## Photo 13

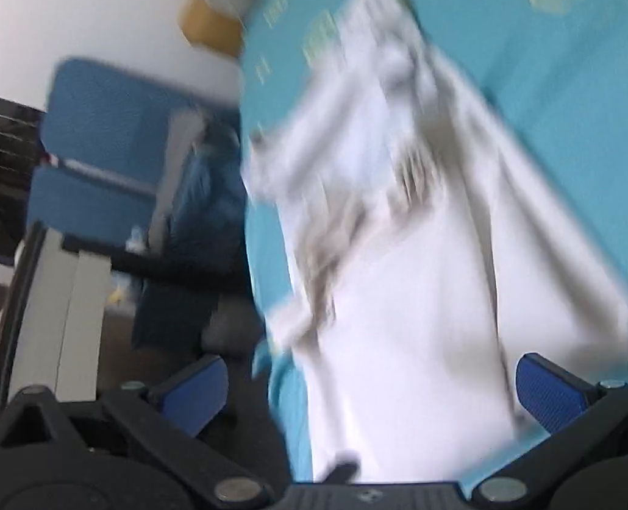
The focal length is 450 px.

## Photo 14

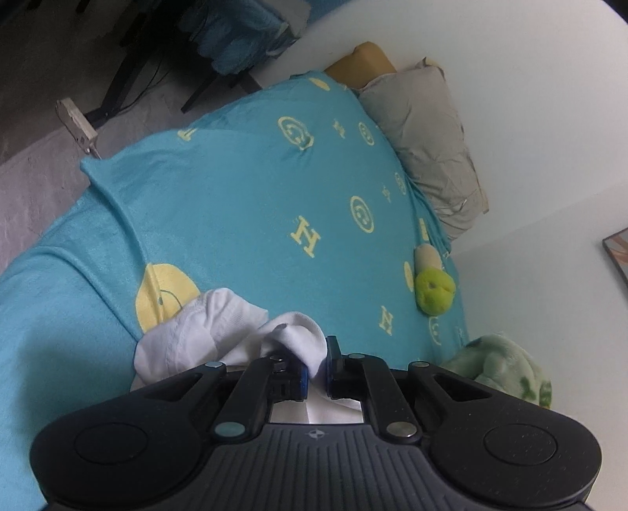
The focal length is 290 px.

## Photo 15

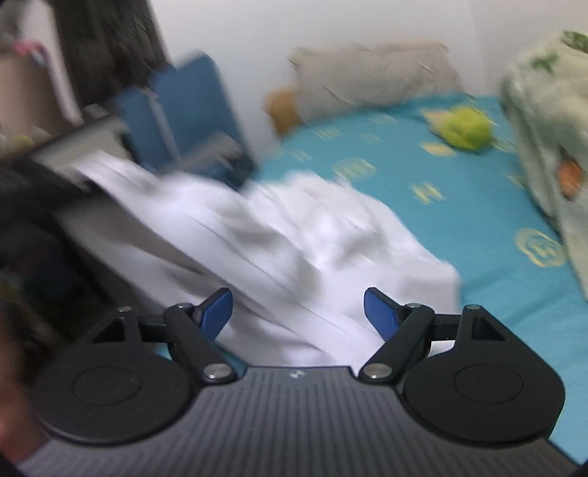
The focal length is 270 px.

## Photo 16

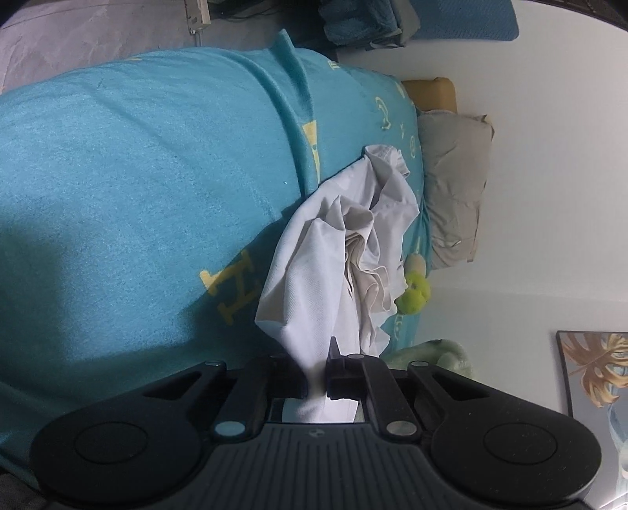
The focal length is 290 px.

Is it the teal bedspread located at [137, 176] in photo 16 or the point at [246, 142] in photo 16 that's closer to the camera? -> the teal bedspread located at [137, 176] in photo 16
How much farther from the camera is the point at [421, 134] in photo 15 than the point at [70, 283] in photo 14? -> 0.508 meters
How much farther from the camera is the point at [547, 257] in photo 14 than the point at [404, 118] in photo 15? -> 0.217 meters
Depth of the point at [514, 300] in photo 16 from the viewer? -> approx. 1.379 meters
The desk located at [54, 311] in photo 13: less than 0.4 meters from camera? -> nope
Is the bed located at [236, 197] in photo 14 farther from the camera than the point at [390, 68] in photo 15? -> nope
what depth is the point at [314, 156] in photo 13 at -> approx. 0.413 meters
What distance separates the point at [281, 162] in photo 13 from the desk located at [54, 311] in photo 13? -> approx. 0.614 meters
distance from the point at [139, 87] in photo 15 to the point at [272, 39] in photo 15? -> approx. 0.870 meters
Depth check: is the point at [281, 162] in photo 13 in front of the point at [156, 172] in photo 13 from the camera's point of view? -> yep
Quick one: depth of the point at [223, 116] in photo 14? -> approx. 0.356 meters
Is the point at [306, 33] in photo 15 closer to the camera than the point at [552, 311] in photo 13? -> nope
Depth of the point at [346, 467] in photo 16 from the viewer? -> approx. 0.048 meters
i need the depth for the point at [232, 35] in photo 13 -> approx. 1.140 meters
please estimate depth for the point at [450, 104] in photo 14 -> approx. 0.874 meters
